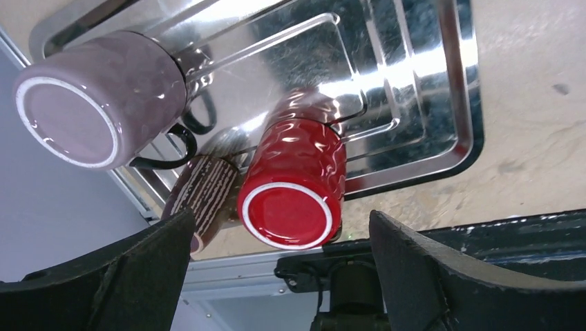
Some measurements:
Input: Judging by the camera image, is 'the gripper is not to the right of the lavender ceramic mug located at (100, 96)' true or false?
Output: false
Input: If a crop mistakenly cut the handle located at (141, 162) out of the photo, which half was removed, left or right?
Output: left
